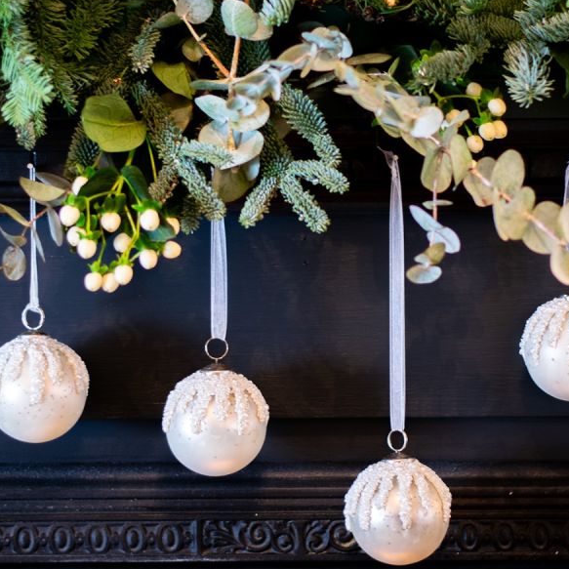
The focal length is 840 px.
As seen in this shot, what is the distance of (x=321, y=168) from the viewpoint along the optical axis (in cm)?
60

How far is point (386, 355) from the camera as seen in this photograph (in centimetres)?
73

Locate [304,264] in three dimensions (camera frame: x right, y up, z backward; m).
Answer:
(0.02, 0.02, -0.73)

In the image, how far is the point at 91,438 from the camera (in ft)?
2.43

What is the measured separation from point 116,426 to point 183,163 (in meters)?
0.26

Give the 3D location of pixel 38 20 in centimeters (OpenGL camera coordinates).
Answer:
(-18, 19, -61)

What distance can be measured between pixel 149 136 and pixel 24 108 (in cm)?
9

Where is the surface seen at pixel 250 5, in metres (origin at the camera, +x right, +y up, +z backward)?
(-0.02, 0.20, -0.60)

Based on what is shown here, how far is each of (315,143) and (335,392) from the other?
23 cm

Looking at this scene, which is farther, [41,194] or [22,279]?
[22,279]

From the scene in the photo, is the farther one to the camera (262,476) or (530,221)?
(262,476)

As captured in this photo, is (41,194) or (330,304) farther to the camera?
(330,304)

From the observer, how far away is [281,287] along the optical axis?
734 millimetres

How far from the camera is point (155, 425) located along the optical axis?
29.1 inches

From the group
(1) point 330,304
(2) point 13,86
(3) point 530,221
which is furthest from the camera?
(1) point 330,304

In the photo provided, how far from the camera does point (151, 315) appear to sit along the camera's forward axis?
0.73 meters

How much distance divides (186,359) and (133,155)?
0.19m

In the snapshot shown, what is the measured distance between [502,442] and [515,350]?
83 mm

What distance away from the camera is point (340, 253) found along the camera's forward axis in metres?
0.73

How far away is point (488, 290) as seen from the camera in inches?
29.0

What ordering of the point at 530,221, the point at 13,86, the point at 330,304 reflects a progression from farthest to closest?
the point at 330,304
the point at 13,86
the point at 530,221

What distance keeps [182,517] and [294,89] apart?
1.26 feet

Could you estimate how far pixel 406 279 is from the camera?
0.73 meters
